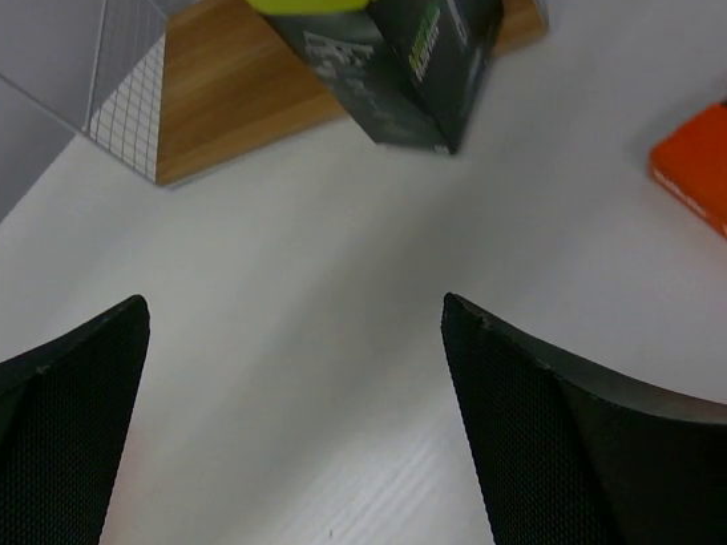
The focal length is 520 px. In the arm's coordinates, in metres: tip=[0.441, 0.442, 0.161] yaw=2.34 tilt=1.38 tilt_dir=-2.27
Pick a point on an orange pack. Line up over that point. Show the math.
Orange pack: at (690, 161)
Where the gripper would land: (421, 401)
Gap right in the picture ≈ 0.138 m
Gap up in the picture ≈ 0.085 m
Picture right, in the arm's axes = (cos(yaw), sin(yaw)) = (cos(2.34), sin(2.34)) = (-0.696, 0.718)
Picture up, in the arm's axes = (-sin(yaw), cos(yaw)) = (-0.718, -0.696)
Move = gap right × picture right + gap up × picture up = 0.138 × (-0.696, 0.718) + 0.085 × (-0.718, -0.696) = (-0.157, 0.040) m
Target = tip + move = (0.441, 0.442) + (-0.157, 0.040) = (0.284, 0.482) m
Distance to move = √((-0.157)² + 0.040²) = 0.162 m
Lined up before moving (within 0.02 m)? 0.162 ≥ 0.02, so no
